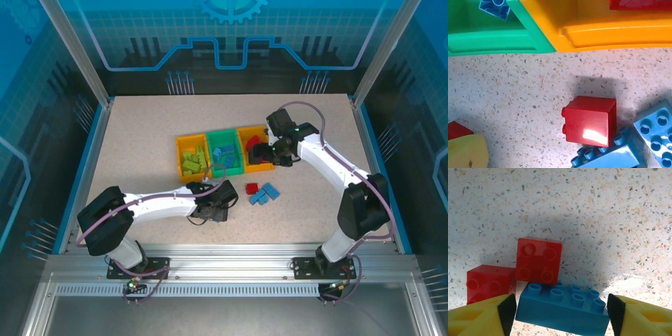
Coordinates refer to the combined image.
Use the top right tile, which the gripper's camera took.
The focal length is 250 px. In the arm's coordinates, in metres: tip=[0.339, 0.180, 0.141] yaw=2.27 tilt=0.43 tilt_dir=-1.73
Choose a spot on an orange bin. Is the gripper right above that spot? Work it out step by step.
Orange bin: pixel (635, 36)
Spot straight below the gripper: (638, 75)
Error right in the image ≈ 0.003 m
Error up in the image ≈ 0.036 m
Image right, in the arm's axes = (cos(yaw), sin(yaw)) = (cos(2.27), sin(2.27)) = (-0.644, 0.765)
Image up, in the arm's axes = (-sin(yaw), cos(yaw)) = (-0.765, -0.644)
Move = error right · image right + error up · image up = 0.003 · (-0.644, 0.765) + 0.036 · (-0.765, -0.644) = (-0.029, -0.021) m
Goal = tip + move = (0.339, 0.180) + (-0.029, -0.021) = (0.310, 0.159) m
Length of the move = √((-0.029)² + (-0.021)²) = 0.036 m
Lined up (within 0.02 m)? 0.036 ≥ 0.02, so no
